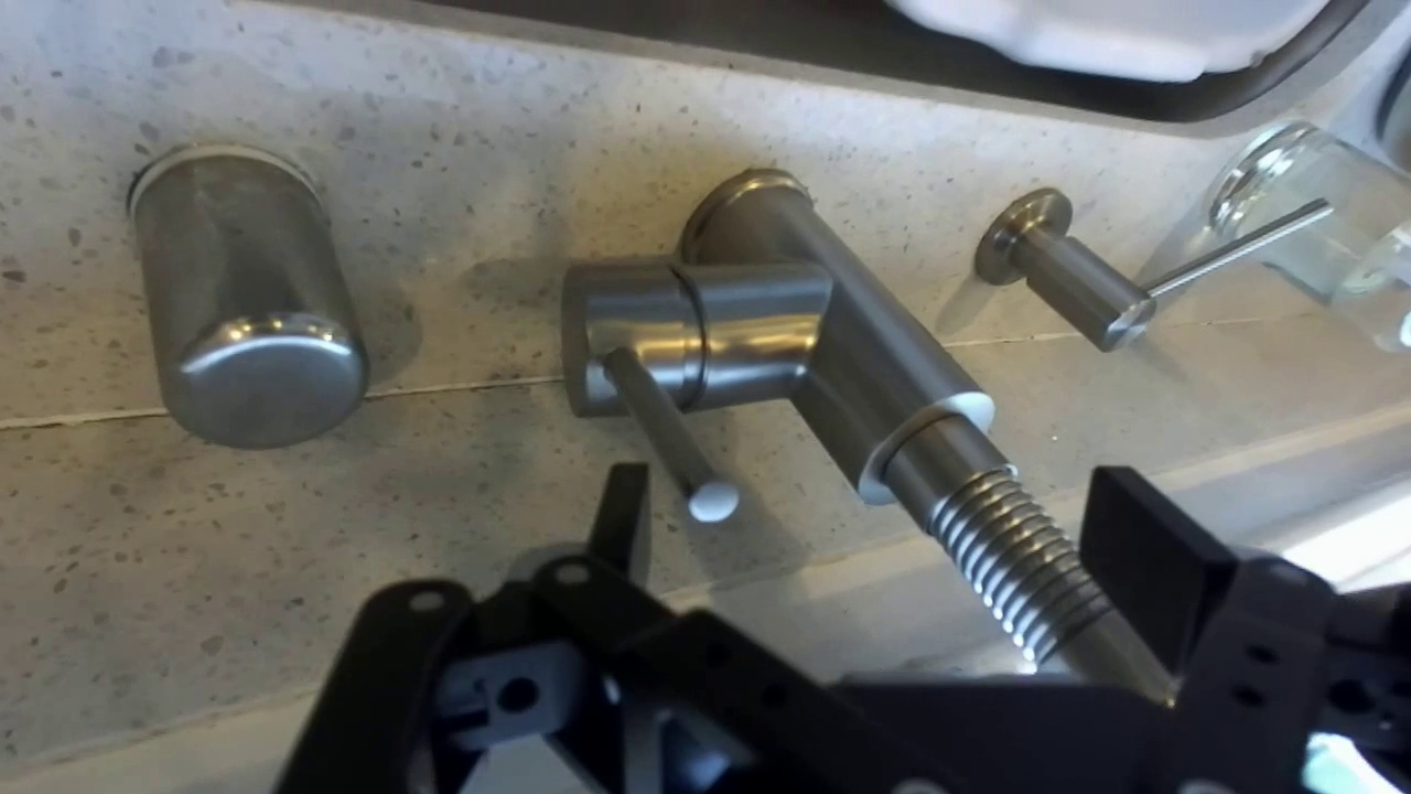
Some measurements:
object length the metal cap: 7.7 centimeters
